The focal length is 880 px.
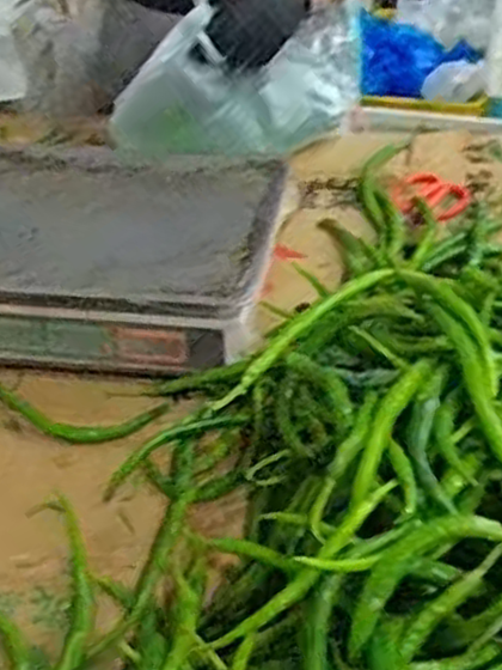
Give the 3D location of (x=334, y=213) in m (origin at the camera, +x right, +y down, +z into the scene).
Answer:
(0.095, -0.137, 1.013)

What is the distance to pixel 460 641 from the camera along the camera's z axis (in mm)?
495

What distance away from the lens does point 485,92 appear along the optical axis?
7.725ft

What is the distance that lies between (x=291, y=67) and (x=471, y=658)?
2.572 feet

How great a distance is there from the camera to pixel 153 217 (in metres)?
0.884

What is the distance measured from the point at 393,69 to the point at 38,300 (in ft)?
6.069

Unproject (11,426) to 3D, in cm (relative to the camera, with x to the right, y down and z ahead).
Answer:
(-21.1, 8.1, 78.3)

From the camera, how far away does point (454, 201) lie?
0.995m

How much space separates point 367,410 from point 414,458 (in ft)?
0.155

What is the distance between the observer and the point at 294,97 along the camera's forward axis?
110.7cm

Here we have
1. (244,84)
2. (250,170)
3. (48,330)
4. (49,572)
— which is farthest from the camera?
(244,84)

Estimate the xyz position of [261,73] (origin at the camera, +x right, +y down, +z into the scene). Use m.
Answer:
(0.013, -0.303, 1.057)

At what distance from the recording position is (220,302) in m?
0.762

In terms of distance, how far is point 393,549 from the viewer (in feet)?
1.646

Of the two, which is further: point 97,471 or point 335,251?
point 335,251

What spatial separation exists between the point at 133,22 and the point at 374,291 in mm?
651

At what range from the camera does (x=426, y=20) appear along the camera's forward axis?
2.782 m

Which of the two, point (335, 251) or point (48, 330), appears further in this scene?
point (335, 251)

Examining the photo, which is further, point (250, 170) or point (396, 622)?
point (250, 170)

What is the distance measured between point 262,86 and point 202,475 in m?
0.542

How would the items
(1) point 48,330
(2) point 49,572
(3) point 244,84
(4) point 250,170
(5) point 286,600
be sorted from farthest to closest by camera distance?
(3) point 244,84 > (4) point 250,170 > (1) point 48,330 > (2) point 49,572 > (5) point 286,600

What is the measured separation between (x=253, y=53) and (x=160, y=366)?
1.401ft

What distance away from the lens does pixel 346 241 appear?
0.984 metres
